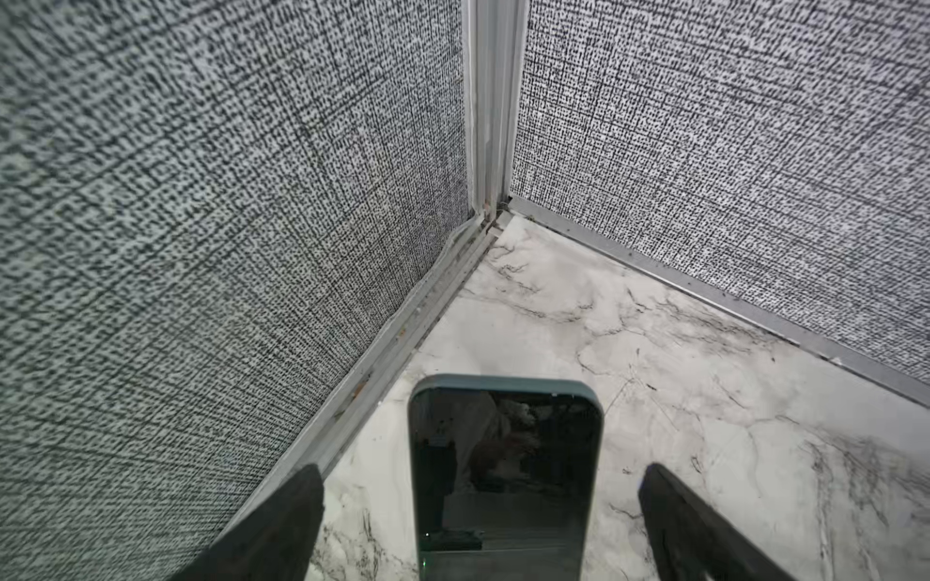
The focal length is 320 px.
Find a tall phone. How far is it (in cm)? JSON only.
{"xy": [505, 436], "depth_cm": 11.8}
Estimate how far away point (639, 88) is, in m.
0.285
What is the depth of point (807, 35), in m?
0.214
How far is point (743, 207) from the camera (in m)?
0.306
